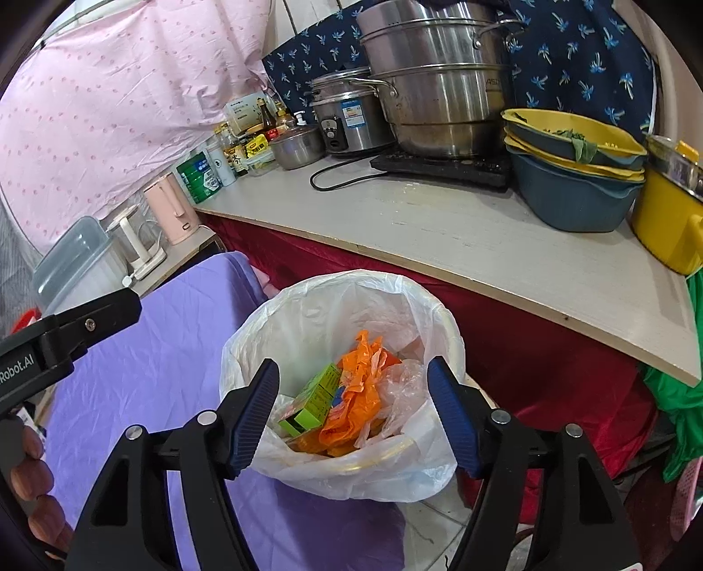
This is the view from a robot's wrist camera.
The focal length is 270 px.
Along the camera's viewing axis, the surface at 227,193 is 83.8 centimeters out.
Measured from the camera, the surface at 407,416 is 21.3 centimeters away.
As the crow flies, the surface at 227,193 to the surface at 197,292 is 52.4 centimeters.
Of the two, the surface at 197,292 and the surface at 389,215, the farther is the surface at 197,292.
